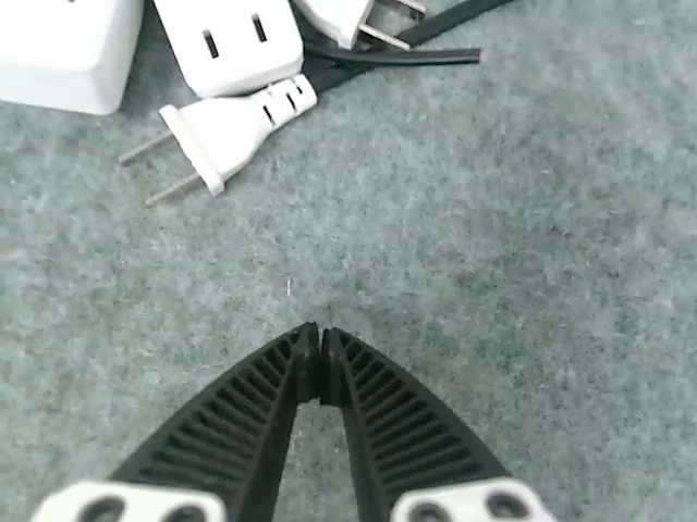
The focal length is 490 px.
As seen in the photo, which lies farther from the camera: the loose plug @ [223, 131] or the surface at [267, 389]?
loose plug @ [223, 131]

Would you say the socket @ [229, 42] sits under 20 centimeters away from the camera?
yes

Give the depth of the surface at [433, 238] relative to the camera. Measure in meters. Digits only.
0.143

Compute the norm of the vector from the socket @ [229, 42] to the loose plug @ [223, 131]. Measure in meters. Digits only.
0.021

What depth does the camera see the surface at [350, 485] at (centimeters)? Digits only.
13.4

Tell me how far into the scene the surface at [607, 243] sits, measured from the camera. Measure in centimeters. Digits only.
15.1

